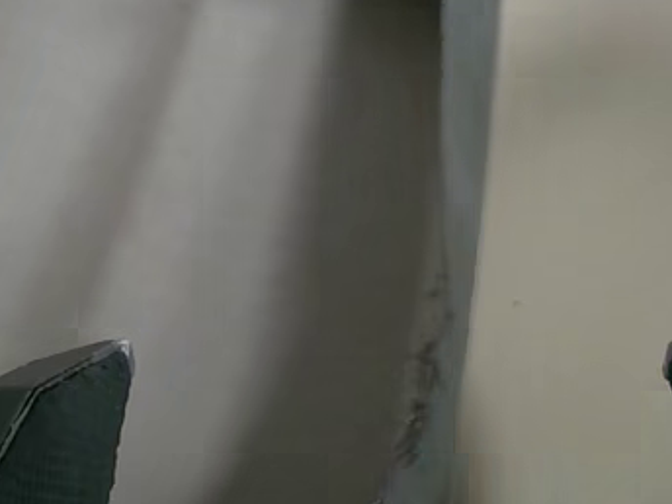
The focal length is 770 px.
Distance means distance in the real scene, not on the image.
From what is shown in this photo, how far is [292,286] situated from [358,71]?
0.186ft

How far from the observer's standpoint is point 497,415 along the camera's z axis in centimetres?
13.1

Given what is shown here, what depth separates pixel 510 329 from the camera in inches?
5.50

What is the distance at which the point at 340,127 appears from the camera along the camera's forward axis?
0.539 ft

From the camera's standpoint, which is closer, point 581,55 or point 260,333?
point 260,333

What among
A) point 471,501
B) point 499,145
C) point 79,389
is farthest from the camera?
point 499,145

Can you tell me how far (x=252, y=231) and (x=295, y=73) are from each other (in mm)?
42

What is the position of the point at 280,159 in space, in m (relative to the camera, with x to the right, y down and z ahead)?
(-0.011, -0.019, 0.159)

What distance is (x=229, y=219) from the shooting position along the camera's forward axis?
0.150m

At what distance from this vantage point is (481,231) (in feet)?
0.496

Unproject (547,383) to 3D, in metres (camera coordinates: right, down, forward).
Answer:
(0.037, 0.023, 0.134)

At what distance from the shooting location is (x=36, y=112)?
15.9 cm

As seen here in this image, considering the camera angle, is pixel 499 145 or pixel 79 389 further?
pixel 499 145

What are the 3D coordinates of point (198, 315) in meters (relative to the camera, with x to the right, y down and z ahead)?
(-0.024, 0.011, 0.138)

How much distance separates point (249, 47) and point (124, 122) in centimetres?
3.3

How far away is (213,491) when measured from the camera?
118 millimetres

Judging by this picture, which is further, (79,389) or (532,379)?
(532,379)

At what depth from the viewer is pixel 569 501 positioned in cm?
12.3

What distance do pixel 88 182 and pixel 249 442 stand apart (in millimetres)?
62

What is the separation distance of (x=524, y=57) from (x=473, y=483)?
9.9 cm

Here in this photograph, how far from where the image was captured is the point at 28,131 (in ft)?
0.514

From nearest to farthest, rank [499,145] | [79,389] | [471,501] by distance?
[79,389] → [471,501] → [499,145]
